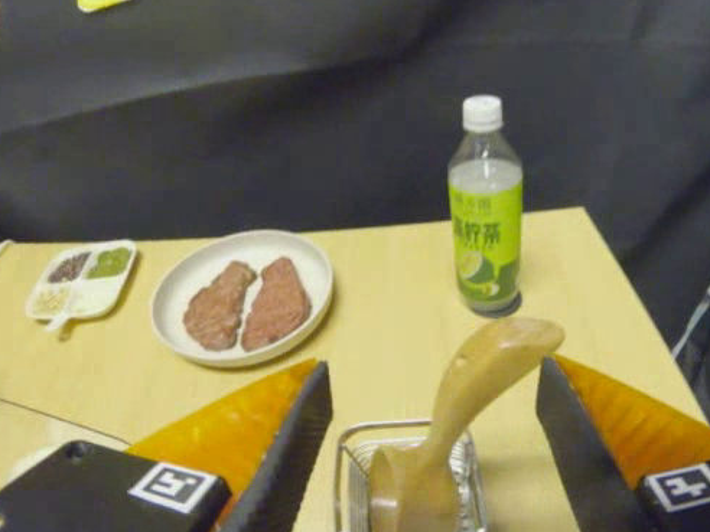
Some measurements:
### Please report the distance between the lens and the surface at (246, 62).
about 58.5 cm

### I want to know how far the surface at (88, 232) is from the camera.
about 77.3 cm

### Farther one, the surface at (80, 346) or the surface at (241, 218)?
the surface at (241, 218)

